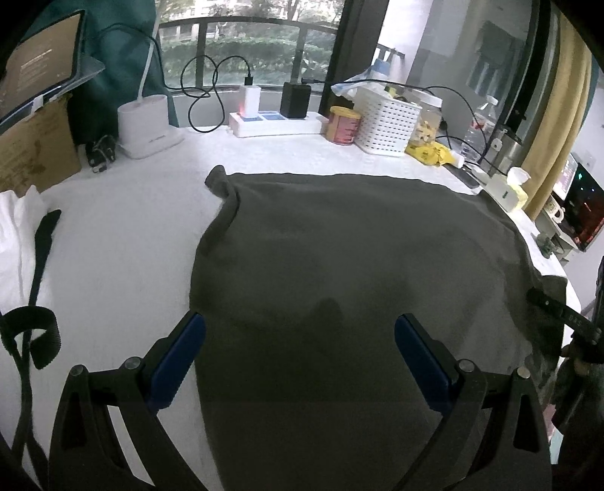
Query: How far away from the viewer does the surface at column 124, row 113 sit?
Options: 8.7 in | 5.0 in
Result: 8.7 in
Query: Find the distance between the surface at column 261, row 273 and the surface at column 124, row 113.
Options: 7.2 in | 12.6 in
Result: 12.6 in
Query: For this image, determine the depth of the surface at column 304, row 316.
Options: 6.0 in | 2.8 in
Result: 6.0 in
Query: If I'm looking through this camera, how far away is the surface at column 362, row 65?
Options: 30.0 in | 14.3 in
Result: 14.3 in
